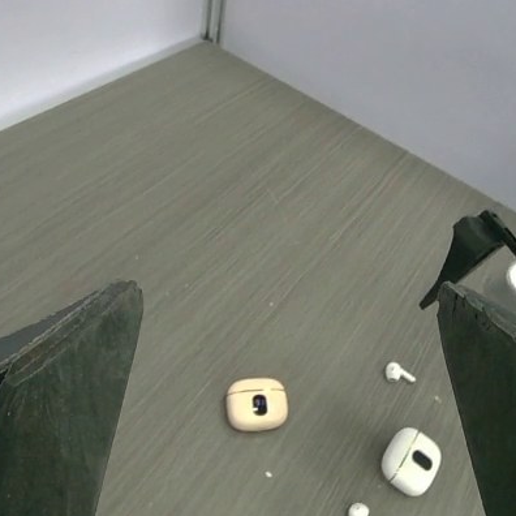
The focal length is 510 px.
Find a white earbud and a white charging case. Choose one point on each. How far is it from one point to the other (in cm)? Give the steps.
White earbud: pixel (358, 511), depth: about 41.1 cm
White charging case: pixel (411, 461), depth: about 43.5 cm
Offset in the image plane: about 5.6 cm
Depth offset = 43.5 - 41.1 = 2.4 cm
Distance = sqrt(offset in the image plane^2 + depth offset^2) = sqrt(5.6^2 + 2.4^2) = 6.1 cm
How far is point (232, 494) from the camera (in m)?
0.411
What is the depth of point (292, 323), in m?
0.533
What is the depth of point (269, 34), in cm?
87.1
